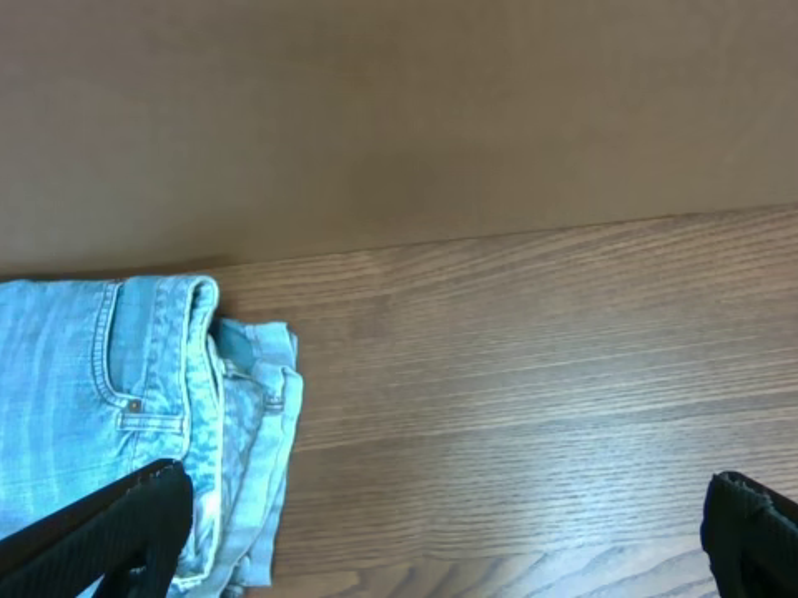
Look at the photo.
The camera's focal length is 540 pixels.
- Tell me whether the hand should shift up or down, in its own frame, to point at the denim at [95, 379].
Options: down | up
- down
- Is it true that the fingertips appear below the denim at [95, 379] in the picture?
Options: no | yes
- yes
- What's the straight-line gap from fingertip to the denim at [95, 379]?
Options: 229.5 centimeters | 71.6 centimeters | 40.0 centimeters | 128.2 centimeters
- 40.0 centimeters
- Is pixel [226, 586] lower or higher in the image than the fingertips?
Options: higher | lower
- lower
